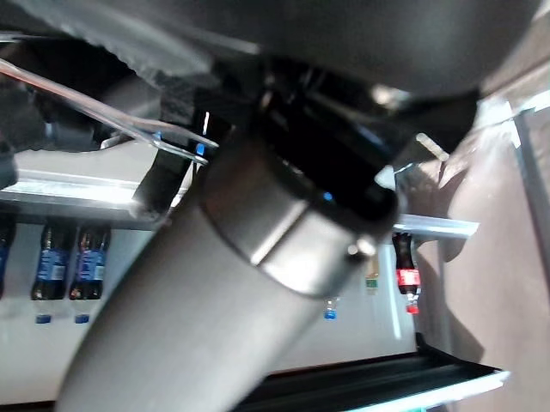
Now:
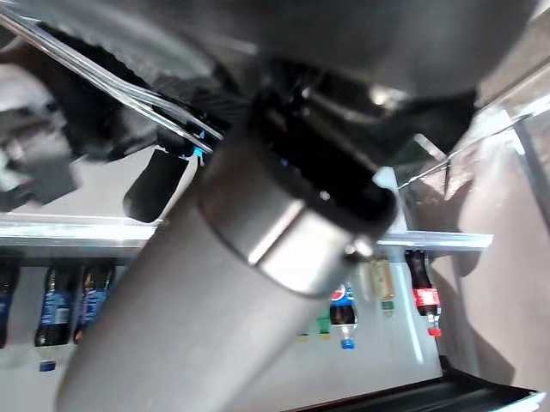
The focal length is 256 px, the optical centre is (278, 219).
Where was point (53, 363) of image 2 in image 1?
[49, 316]
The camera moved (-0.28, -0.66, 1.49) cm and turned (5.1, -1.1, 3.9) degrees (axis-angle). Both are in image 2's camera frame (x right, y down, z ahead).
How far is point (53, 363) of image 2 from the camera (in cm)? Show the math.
In image 1: (49, 316)
Lens distortion: small
Corrected for the turn = (49, 316) rotated by (-5.1, 1.1, -3.9) degrees = (57, 357)
Parallax in y = 357 − 363 = -6 px, too small to triangulate
Depth ≈ 55.1 cm
